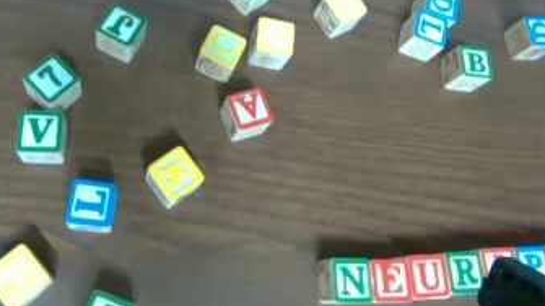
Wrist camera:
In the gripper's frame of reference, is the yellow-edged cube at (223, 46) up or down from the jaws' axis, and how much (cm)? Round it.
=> down: 7
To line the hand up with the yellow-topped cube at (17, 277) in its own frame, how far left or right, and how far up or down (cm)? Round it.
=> left: 13, then down: 17
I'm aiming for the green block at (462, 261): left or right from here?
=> right
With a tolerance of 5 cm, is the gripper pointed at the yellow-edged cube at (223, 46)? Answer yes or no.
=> No
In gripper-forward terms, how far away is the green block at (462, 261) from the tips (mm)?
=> 229
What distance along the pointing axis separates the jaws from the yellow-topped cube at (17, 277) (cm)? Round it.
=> 18
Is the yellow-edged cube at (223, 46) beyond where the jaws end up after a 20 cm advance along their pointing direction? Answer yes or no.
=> Yes
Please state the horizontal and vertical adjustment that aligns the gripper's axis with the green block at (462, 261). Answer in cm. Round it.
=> right: 18, then down: 21
